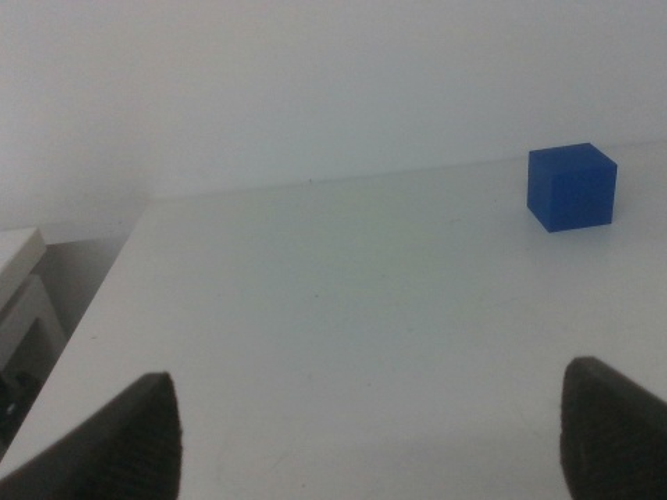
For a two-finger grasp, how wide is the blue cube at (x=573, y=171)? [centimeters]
7.0 cm.

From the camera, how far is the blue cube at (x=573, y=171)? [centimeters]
48.1 cm.

